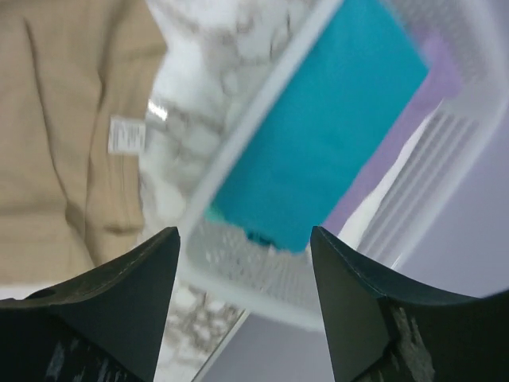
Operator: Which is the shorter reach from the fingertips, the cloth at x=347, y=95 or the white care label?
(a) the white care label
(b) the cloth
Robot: b
